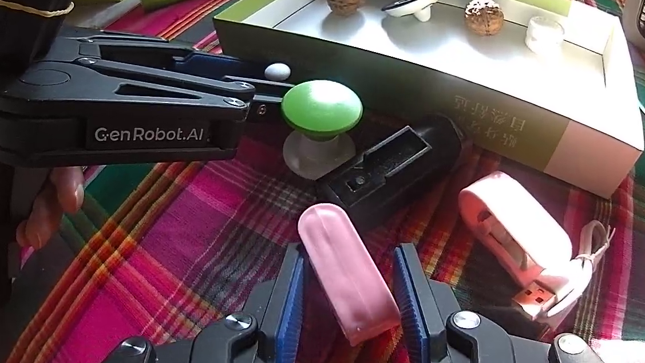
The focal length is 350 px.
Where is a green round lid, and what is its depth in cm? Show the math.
Location: (316, 108)
Edge pixels: (281, 109), (362, 109)
Apparent size = 362 - 281 = 81 px
Physical size ≈ 3.3 cm
Distance from the camera = focal length * physical size / apparent size = 350 * 3.3 / 81 = 14.3 cm
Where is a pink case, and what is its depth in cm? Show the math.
Location: (354, 286)
Edge pixels: (320, 282), (371, 257)
Apparent size = sqrt((371 - 320)^2 + (282 - 257)^2) = 57 px
Physical size ≈ 1.7 cm
Distance from the camera = focal length * physical size / apparent size = 350 * 1.7 / 57 = 10.4 cm
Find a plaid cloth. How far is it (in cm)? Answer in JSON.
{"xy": [176, 273], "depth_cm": 13.0}
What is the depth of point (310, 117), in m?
0.14
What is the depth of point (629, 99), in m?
0.13
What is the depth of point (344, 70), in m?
0.17
